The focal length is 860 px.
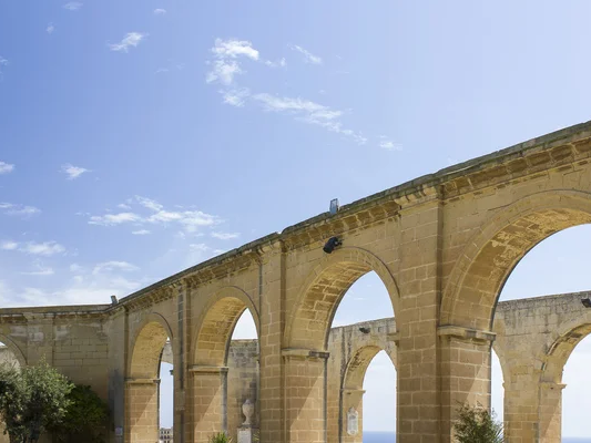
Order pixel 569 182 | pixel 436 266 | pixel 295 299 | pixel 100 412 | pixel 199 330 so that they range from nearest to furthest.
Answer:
1. pixel 569 182
2. pixel 436 266
3. pixel 295 299
4. pixel 199 330
5. pixel 100 412

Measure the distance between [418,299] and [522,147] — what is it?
260cm

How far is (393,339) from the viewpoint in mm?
11769

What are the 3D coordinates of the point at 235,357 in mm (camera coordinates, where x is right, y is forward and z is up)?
(-1789, 25626, -4060)

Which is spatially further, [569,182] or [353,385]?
[353,385]

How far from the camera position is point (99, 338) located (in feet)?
81.3

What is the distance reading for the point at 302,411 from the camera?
14711mm

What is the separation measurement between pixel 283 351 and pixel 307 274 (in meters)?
1.46

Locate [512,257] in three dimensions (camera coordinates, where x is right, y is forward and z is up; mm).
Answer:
(2732, 10723, -453)

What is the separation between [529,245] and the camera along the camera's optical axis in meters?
10.6

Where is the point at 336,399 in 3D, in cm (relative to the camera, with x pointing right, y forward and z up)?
(116, 2425, -504)

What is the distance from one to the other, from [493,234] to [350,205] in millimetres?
3245

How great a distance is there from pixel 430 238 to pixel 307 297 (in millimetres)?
3688

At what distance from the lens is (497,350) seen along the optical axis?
18.4 m

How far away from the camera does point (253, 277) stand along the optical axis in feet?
53.3

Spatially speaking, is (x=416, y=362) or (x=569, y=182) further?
(x=416, y=362)

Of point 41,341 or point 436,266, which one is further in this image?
point 41,341

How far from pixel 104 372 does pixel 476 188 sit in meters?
16.5

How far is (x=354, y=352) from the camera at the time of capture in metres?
23.1

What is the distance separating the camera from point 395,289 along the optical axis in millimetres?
11963

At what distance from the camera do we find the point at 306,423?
14725 mm

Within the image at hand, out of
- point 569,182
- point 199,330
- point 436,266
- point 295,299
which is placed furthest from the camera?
point 199,330

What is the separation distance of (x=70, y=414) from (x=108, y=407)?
1805mm
